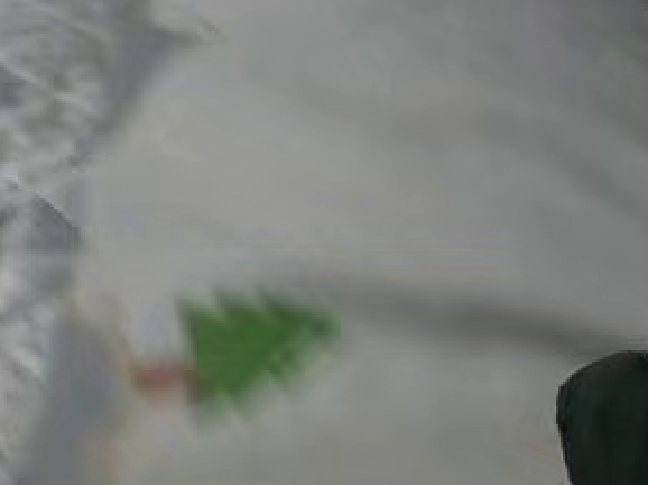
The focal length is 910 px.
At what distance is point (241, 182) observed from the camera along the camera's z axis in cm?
30.8

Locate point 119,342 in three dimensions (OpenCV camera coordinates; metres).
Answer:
(-0.062, 0.030, 0.270)

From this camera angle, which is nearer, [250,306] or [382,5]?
[250,306]

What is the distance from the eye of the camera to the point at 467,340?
0.238m

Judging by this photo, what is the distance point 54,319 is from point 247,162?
0.199 m

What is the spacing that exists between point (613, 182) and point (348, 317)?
0.317 feet

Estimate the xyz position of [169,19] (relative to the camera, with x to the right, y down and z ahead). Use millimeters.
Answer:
(-78, -110, 458)

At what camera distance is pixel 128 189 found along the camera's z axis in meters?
0.338

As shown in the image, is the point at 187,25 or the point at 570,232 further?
the point at 187,25

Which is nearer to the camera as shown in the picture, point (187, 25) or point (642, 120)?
point (642, 120)

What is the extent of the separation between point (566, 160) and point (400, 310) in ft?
0.277

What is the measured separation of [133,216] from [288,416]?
0.395 ft

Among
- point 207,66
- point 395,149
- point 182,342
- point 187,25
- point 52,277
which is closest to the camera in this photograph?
point 182,342

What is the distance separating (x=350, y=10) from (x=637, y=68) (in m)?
0.113

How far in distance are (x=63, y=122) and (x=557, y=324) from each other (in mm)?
471

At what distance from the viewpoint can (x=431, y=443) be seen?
0.221 metres

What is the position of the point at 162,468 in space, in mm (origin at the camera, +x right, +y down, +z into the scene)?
(-41, 57, 224)

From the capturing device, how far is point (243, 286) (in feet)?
0.873

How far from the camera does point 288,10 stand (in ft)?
1.324

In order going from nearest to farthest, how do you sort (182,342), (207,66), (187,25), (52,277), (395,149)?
(182,342) → (395,149) → (207,66) → (187,25) → (52,277)

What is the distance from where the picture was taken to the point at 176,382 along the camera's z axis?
0.244 metres

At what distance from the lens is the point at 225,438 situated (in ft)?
0.745

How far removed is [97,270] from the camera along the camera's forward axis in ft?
1.023
